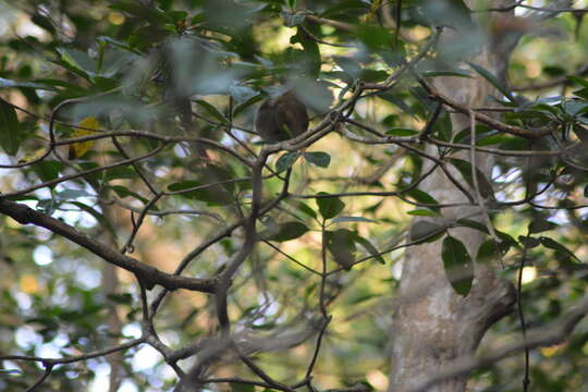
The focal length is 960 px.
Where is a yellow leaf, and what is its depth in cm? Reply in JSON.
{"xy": [81, 133], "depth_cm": 146.0}
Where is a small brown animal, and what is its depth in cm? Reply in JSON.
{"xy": [281, 118], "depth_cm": 143.7}
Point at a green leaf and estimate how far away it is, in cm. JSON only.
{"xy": [203, 192], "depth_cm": 141.2}
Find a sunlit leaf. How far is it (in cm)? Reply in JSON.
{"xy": [457, 265], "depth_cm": 141.4}
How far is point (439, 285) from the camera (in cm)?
160.1
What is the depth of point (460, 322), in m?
1.561
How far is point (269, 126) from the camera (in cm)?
145.8
